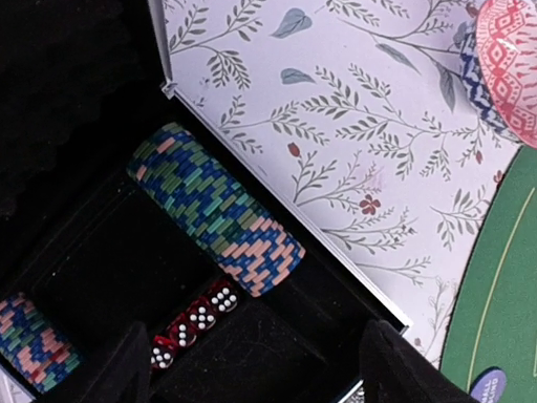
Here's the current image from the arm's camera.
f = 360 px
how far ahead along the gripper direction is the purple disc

0.057 m

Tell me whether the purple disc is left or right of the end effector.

Right

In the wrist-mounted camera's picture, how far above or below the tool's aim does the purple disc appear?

Down by 0.193 m

